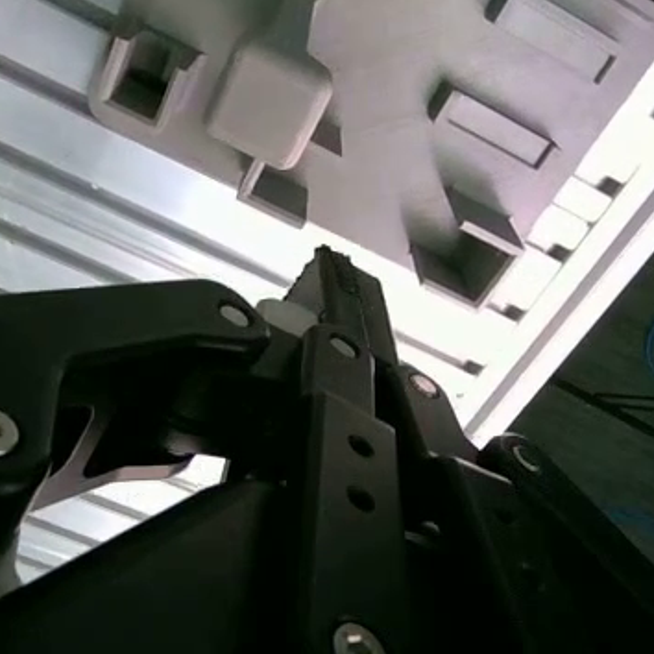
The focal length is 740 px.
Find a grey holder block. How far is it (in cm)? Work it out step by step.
Pixel: (145, 80)
Opposite edges: (108, 55), (185, 96)
Span in the image = sqrt((185 - 108)^2 + (96 - 55)^2) = 87 px
True span ≈ 3.4 cm
Distance from the camera = focal length * true span / span in the image = 740 * 3.4 / 87 = 28.9 cm
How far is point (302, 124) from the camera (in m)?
0.199
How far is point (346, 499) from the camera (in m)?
0.085
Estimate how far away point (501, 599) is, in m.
0.080
